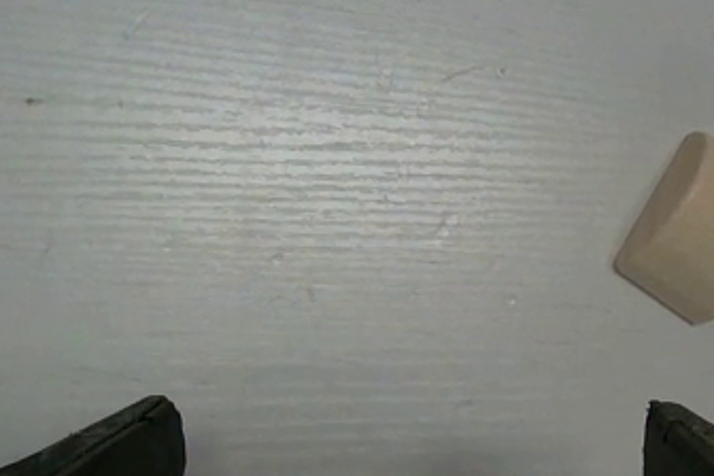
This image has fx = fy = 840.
The horizontal offset in the image from the tool tip to the tan block near (704, 228) is 70 mm right.
The tan block near (704, 228) lies at roughly 204 mm from the camera.
